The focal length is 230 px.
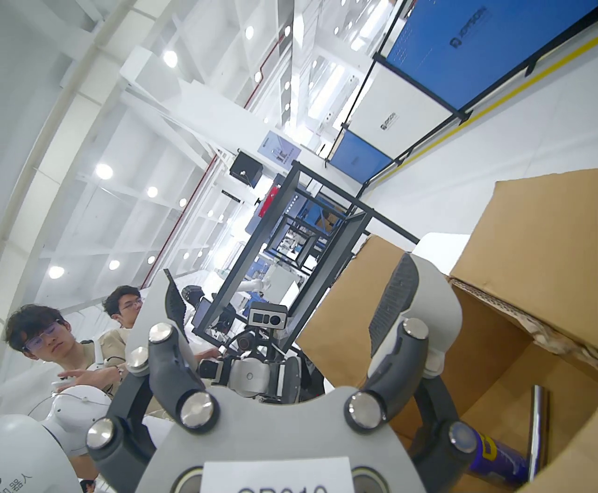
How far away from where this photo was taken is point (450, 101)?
2.156 m

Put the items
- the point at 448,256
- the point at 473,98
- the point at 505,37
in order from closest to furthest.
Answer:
the point at 448,256
the point at 505,37
the point at 473,98

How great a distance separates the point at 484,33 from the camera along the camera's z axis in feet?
4.759

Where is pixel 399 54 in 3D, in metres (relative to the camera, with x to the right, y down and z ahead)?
(1.038, -1.862, 2.004)

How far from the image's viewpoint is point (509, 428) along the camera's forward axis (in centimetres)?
25.2

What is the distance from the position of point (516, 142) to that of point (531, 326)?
190.3 cm

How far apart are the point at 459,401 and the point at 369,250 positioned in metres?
0.249

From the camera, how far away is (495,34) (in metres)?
1.416

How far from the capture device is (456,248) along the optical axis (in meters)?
0.525

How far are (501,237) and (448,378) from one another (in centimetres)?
22.0

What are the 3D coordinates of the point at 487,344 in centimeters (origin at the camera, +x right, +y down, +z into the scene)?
(26.7, 12.8, 29.4)

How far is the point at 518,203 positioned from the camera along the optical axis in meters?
0.206

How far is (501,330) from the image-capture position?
287mm

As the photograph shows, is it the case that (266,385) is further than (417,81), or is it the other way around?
(417,81)

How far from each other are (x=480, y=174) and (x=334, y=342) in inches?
73.72

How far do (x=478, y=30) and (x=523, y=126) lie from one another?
0.845 m

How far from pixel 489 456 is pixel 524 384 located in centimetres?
12.4

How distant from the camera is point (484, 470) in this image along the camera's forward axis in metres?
0.200

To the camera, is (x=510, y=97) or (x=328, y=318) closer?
(x=328, y=318)

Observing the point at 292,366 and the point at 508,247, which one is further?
the point at 292,366

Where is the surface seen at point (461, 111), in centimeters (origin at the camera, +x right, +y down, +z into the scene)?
(172.7, -139.5, 213.5)

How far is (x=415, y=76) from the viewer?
211.5 centimetres

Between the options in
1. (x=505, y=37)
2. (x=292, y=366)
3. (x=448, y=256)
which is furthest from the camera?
(x=505, y=37)
